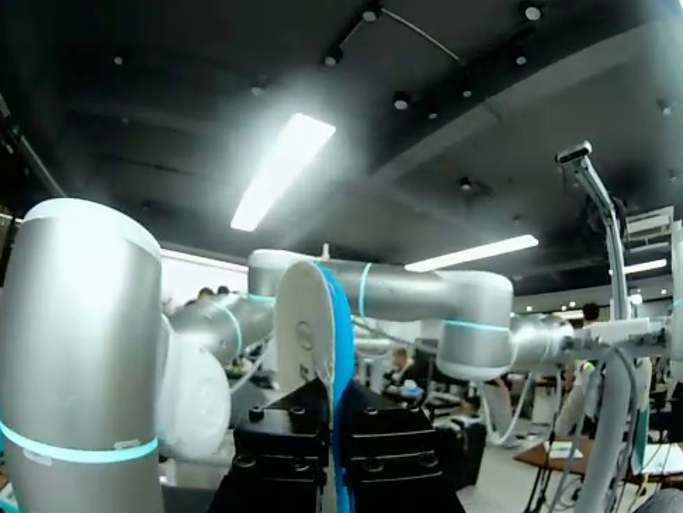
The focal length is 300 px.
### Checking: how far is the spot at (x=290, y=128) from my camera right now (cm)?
176 cm

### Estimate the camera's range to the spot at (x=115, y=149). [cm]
309 cm

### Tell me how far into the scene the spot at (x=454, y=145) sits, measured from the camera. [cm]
281 cm

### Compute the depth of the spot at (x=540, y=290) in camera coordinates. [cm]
567 cm

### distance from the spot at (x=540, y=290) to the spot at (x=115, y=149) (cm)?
843 cm

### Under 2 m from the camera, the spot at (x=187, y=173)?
nope

